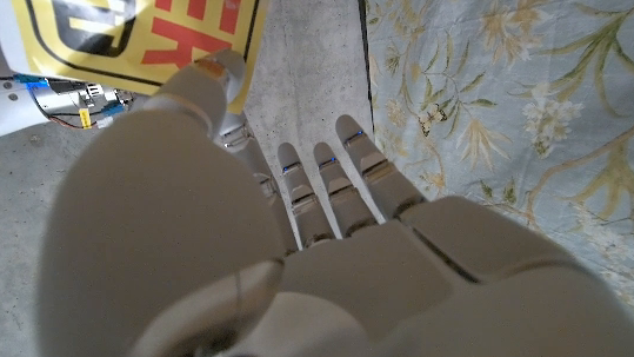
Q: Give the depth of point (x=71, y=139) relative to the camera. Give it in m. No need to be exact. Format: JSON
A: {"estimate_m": 0.58}
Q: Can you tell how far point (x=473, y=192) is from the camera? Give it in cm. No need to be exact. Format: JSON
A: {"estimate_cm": 59}
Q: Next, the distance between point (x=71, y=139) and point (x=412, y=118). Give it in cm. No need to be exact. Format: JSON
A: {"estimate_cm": 85}
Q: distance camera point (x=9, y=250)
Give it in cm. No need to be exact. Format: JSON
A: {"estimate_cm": 60}
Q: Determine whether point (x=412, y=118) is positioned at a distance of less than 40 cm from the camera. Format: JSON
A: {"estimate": false}
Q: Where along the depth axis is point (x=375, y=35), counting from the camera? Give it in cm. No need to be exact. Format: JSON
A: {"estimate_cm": 72}
